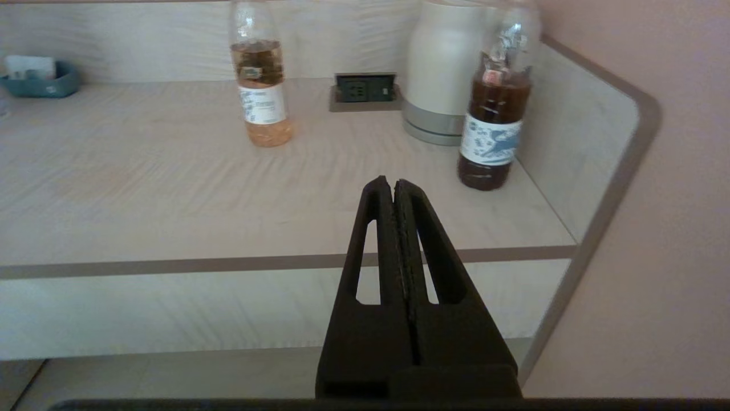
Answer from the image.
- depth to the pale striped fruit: can't see any pale striped fruit
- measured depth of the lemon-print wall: not in frame
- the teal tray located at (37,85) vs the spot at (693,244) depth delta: 40 centimetres
